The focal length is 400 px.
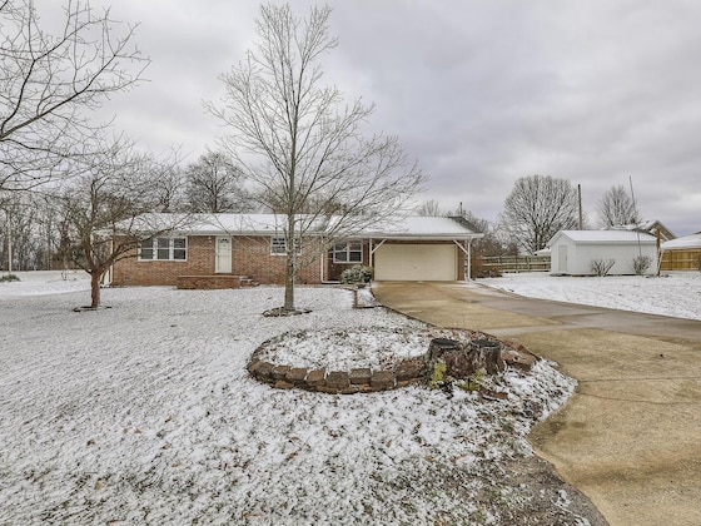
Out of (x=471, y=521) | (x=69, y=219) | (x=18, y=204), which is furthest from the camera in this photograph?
(x=69, y=219)

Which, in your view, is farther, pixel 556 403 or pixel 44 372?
pixel 44 372

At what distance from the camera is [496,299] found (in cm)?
1014

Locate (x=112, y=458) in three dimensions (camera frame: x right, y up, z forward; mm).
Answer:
(-1628, -1338, 2744)

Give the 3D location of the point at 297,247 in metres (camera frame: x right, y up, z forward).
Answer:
(-1.14, 0.34, 8.64)

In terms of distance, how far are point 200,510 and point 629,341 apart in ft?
17.2

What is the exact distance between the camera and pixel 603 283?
1573 centimetres

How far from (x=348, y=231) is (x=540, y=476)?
6.24 m

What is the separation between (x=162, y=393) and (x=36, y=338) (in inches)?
147

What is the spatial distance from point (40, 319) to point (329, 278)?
34.7ft

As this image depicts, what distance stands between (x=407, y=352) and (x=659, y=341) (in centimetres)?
343

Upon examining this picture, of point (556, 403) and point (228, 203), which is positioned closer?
point (556, 403)

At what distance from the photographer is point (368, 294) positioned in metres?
11.1

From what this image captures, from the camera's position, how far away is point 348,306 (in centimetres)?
897

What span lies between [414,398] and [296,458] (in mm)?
1093

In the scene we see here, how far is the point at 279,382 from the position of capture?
11.9 ft

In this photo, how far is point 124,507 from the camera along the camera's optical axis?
2.22 metres

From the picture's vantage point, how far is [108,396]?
3.67m

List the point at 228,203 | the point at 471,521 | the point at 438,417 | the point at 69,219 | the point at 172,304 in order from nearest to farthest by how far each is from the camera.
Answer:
1. the point at 471,521
2. the point at 438,417
3. the point at 69,219
4. the point at 172,304
5. the point at 228,203

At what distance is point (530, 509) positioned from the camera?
2098mm

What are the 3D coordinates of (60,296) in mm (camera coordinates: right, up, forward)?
(-9040, -1036, 12546)

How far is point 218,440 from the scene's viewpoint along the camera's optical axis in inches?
114
